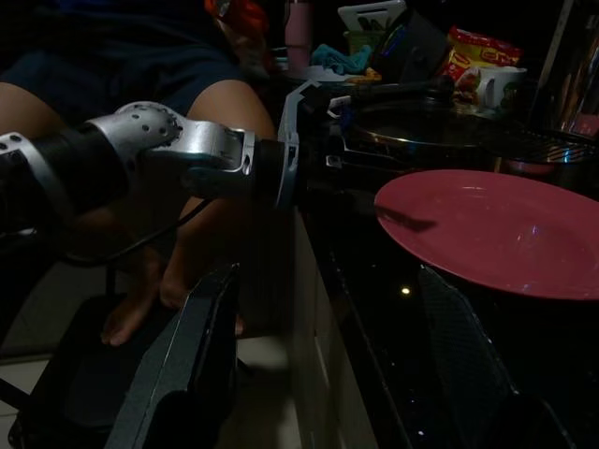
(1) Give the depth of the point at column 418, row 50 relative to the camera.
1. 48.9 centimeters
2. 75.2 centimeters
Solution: 2
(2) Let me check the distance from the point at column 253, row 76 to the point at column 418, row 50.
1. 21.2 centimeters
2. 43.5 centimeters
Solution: 2
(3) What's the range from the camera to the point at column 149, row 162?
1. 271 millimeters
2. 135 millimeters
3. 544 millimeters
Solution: 1
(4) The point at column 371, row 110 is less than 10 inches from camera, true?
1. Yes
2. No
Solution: 2
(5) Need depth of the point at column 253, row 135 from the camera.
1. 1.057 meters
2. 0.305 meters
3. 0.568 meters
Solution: 2
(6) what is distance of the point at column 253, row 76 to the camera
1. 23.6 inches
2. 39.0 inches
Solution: 2
